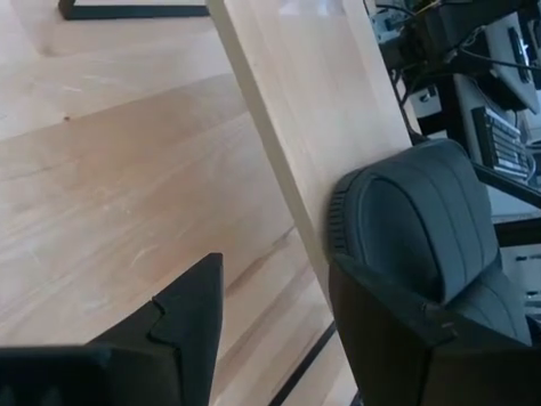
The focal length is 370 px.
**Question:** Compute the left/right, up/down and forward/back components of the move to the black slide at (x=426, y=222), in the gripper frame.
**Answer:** right by 91 mm; down by 24 mm; forward by 98 mm

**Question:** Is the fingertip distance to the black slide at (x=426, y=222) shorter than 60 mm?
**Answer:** no

